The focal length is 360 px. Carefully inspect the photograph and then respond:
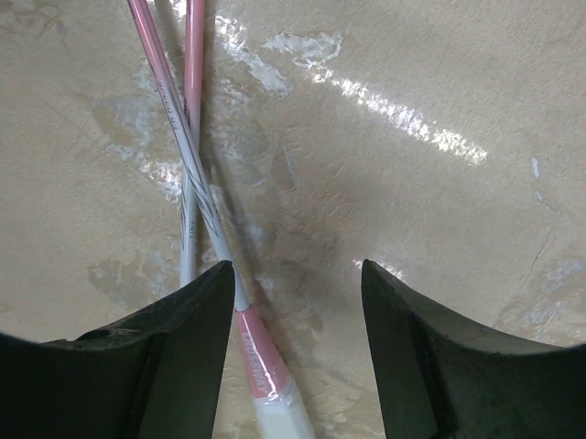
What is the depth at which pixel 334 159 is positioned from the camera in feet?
0.547

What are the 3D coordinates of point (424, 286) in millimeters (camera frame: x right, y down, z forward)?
(64, 32, 184)

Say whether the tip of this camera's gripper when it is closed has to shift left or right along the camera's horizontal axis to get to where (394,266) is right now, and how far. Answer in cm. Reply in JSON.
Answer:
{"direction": "right", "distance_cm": 4.9}

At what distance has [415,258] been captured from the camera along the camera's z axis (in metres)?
0.180

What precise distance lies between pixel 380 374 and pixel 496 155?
0.115 meters

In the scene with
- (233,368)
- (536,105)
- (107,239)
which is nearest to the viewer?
(536,105)

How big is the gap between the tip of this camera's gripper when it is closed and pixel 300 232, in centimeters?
3.2

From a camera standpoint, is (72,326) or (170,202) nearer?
(170,202)

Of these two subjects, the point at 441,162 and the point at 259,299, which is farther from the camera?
the point at 259,299

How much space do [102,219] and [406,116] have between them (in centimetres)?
15.5

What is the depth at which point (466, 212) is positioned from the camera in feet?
0.566

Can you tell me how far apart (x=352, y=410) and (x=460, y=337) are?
0.535 feet

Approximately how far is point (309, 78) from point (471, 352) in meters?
0.134

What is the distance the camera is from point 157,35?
0.152m

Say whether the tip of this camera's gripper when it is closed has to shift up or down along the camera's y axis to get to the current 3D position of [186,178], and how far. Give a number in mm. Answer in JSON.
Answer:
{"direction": "up", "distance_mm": 38}

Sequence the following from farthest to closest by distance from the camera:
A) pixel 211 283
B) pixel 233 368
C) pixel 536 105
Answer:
pixel 233 368 > pixel 536 105 > pixel 211 283

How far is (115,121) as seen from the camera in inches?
6.46

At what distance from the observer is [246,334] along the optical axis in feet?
0.570

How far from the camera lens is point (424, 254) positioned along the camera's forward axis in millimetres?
179

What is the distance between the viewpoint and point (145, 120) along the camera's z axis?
0.536ft

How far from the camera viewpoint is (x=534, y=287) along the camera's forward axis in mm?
183

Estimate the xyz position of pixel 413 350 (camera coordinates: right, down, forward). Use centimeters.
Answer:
(2.5, 2.8, 8.0)

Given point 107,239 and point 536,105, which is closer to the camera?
point 536,105

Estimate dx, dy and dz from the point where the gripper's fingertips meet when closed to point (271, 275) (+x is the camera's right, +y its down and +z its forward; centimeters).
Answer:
(-1.3, 0.8, 3.5)

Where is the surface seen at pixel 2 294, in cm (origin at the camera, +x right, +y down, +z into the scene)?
(-16.1, 3.8, 19.2)

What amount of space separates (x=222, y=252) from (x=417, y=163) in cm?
9.9

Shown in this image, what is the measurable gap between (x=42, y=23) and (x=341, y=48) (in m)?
0.129
